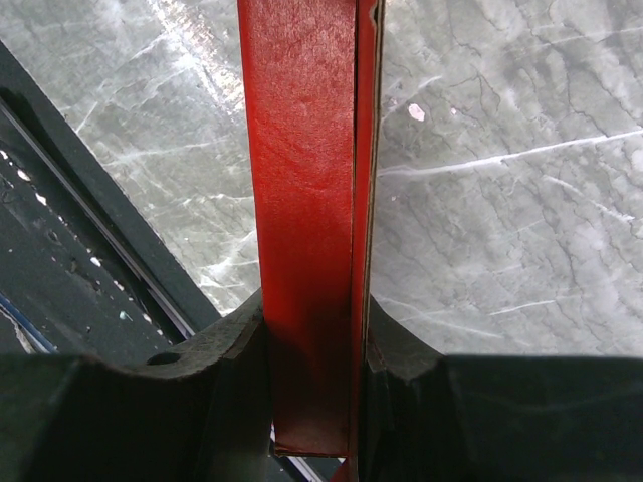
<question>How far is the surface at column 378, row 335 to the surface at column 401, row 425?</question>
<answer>4.0 cm</answer>
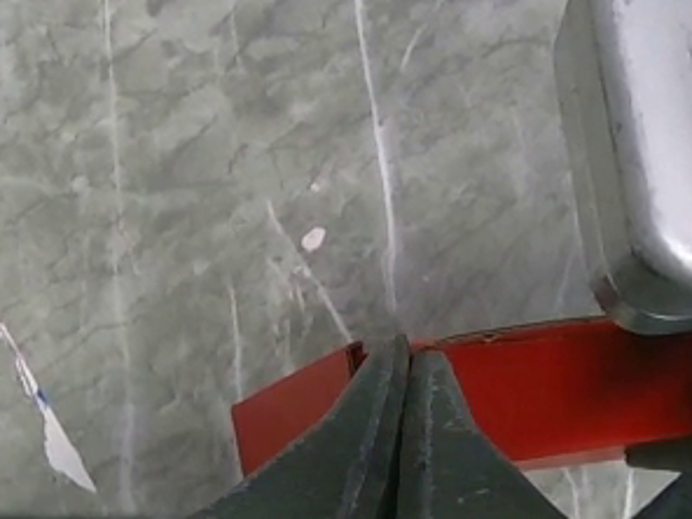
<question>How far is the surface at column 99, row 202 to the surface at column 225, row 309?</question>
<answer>4.3 cm</answer>
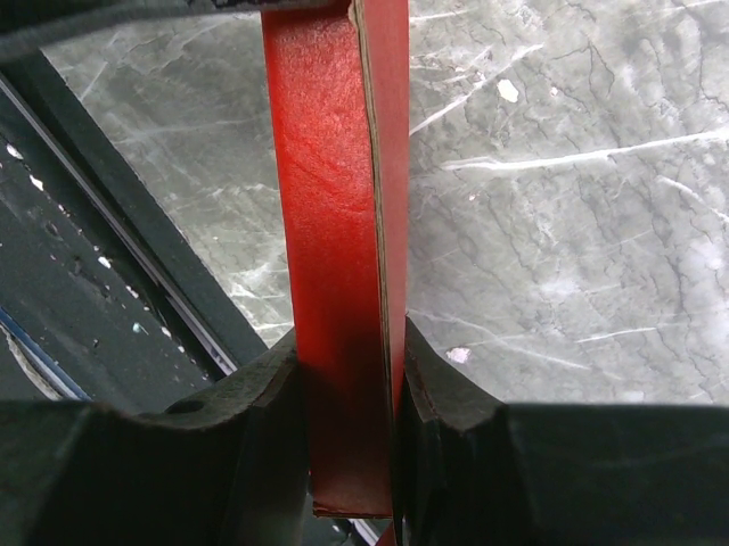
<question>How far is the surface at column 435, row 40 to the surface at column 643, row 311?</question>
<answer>13.2 cm</answer>
